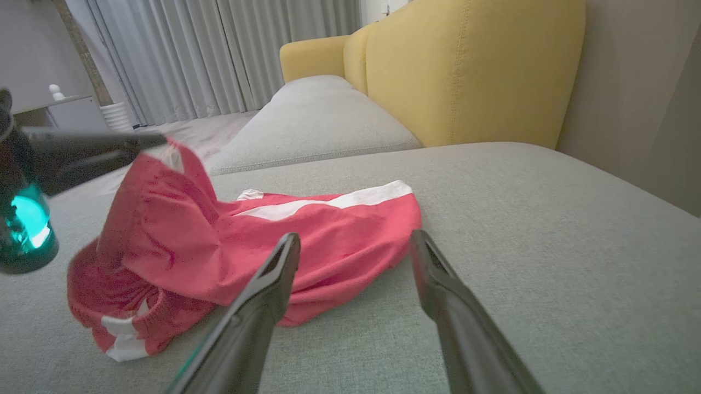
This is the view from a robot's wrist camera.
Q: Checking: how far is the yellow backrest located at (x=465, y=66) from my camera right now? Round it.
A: Looks like 22 inches.
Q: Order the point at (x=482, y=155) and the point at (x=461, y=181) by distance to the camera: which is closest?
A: The point at (x=461, y=181), I think.
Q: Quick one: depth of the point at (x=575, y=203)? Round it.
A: Approximately 11 inches.
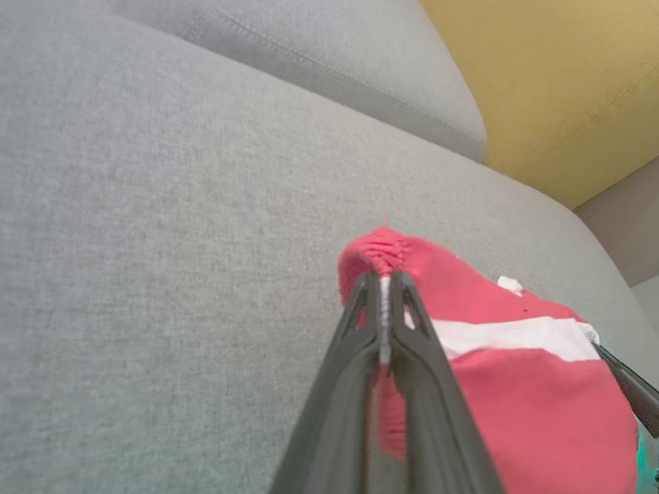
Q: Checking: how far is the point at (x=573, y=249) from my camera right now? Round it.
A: Looks like 18 inches.
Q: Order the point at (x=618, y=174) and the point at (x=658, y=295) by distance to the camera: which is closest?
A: The point at (x=618, y=174), I think.
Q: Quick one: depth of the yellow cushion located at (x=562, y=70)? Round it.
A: Approximately 24 inches.
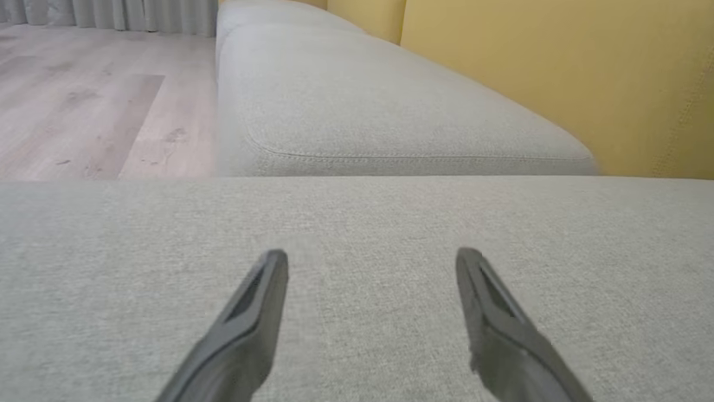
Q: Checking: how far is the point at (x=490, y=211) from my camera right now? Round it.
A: Looks like 12 inches.
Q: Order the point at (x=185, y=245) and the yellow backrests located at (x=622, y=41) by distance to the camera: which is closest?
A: The point at (x=185, y=245), I think.
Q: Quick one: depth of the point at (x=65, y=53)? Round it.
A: Approximately 91 inches.
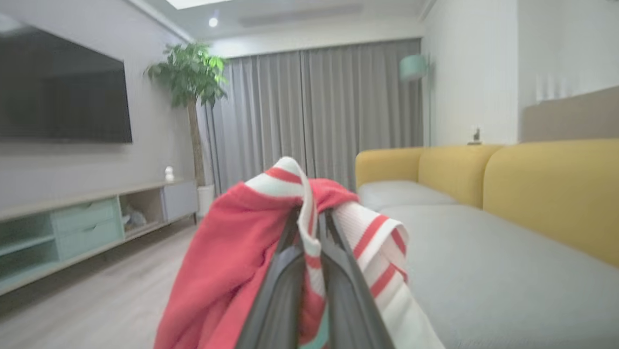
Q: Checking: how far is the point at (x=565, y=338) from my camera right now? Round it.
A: Looks like 17 inches.
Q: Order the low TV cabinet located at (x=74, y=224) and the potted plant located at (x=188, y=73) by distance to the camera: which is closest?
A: The low TV cabinet, I think.
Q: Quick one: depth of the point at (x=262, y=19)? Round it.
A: Approximately 134 inches.
